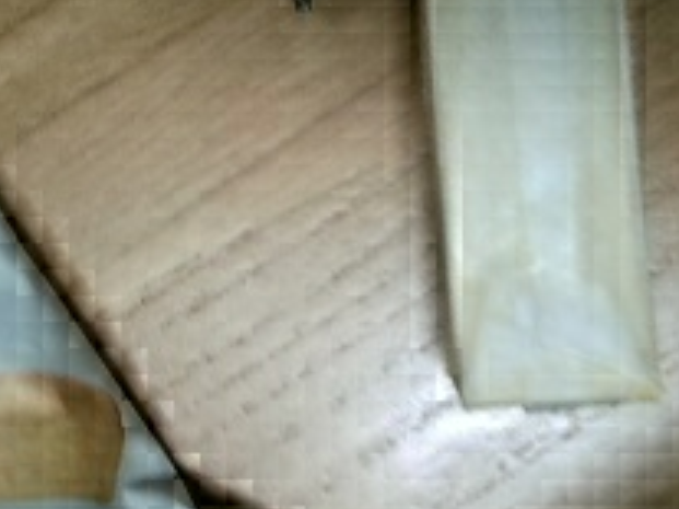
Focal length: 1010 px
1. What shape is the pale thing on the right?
A long strip, roughly rectangular
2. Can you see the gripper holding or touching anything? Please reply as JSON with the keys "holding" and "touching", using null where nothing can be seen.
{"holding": null, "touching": null}
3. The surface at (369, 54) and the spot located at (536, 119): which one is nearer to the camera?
the spot located at (536, 119)
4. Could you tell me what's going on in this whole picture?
This is a blurry close-up of a light wood-grain surface with dark streaks and an angled edge at the lower left. A long, pale, off-white object lies on the right, running out of the top of the picture. Beyond the edge, in the bottom-left corner, part of a tan, rounded shape shows against a pale bluish-grey background.
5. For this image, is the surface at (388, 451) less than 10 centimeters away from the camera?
no
